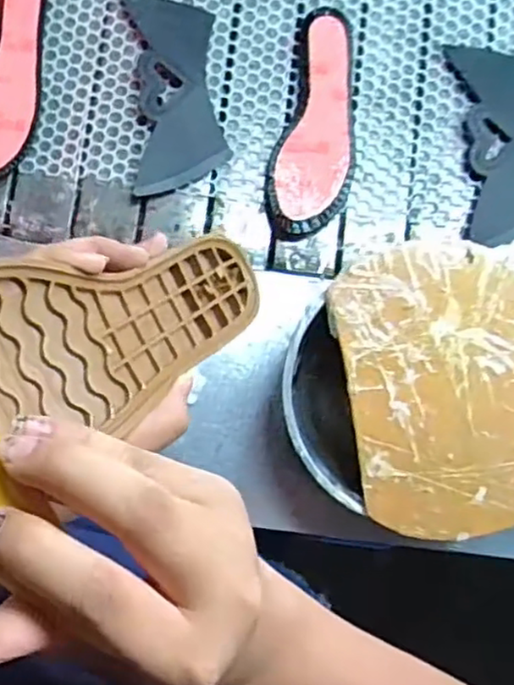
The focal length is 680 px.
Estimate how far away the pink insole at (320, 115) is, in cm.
68.4
